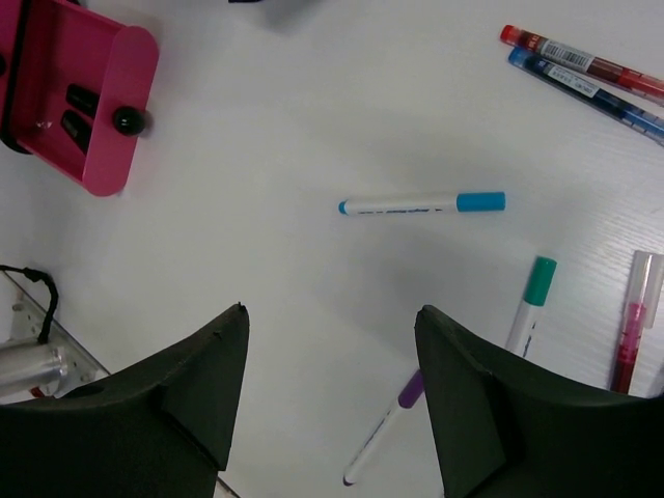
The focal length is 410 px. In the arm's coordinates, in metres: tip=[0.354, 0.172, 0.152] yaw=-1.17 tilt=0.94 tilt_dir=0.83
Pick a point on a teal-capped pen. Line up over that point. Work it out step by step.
Teal-capped pen: at (531, 301)
Spot straight below the gripper: (447, 277)
Error right in the picture ~ 0.055 m
Error up in the picture ~ -0.013 m
Picture right, in the arm's axes = (cos(yaw), sin(yaw)) = (cos(-1.17), sin(-1.17)) = (0.390, -0.921)
Picture up, in the arm's axes = (-sin(yaw), cos(yaw)) = (0.921, 0.390)
Move = error right * picture right + error up * picture up = 0.055 * (0.390, -0.921) + (-0.013) * (0.921, 0.390) = (0.009, -0.056) m
Target = tip + move = (0.354, 0.172) + (0.009, -0.056) = (0.363, 0.116) m
Distance to move = sqrt(0.009**2 + (-0.056)**2) = 0.057 m
Lined up before the move (within 0.02 m)? 0.057 >= 0.02, so no
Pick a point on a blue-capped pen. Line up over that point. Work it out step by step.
Blue-capped pen: at (420, 204)
Spot straight below the gripper: (447, 277)
Error right in the picture ~ -0.019 m
Error up in the picture ~ 0.053 m
Picture right, in the arm's axes = (cos(yaw), sin(yaw)) = (cos(-1.17), sin(-1.17)) = (0.390, -0.921)
Picture up, in the arm's axes = (-sin(yaw), cos(yaw)) = (0.921, 0.390)
Move = error right * picture right + error up * picture up = -0.019 * (0.390, -0.921) + 0.053 * (0.921, 0.390) = (0.041, 0.038) m
Target = tip + move = (0.354, 0.172) + (0.041, 0.038) = (0.395, 0.210) m
Distance to move = sqrt(0.041**2 + 0.038**2) = 0.056 m
Lined up before the move (within 0.02 m)? 0.056 >= 0.02, so no
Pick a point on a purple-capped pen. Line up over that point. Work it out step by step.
Purple-capped pen: at (384, 430)
Spot straight below the gripper: (447, 277)
Error right in the picture ~ -0.050 m
Error up in the picture ~ -0.122 m
Picture right, in the arm's axes = (cos(yaw), sin(yaw)) = (cos(-1.17), sin(-1.17)) = (0.390, -0.921)
Picture up, in the arm's axes = (-sin(yaw), cos(yaw)) = (0.921, 0.390)
Move = error right * picture right + error up * picture up = -0.050 * (0.390, -0.921) + (-0.122) * (0.921, 0.390) = (-0.132, -0.002) m
Target = tip + move = (0.354, 0.172) + (-0.132, -0.002) = (0.222, 0.170) m
Distance to move = sqrt((-0.132)**2 + (-0.002)**2) = 0.132 m
Lined up before the move (within 0.02 m)? 0.132 >= 0.02, so no
